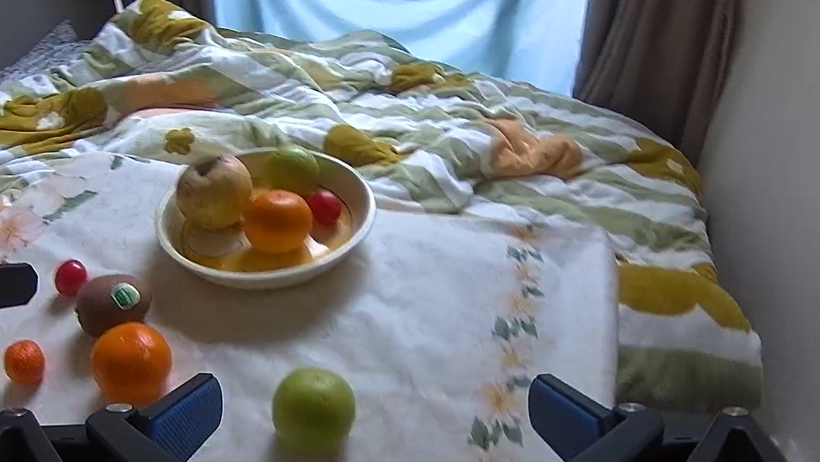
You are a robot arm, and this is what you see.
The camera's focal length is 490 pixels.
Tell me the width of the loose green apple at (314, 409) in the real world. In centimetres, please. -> It measures about 5 cm.
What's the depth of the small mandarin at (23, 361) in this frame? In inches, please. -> 11 in from the camera.
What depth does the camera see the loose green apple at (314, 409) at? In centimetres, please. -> 26 cm, roughly.
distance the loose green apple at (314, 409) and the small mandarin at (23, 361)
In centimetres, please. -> Best guess: 22 cm.
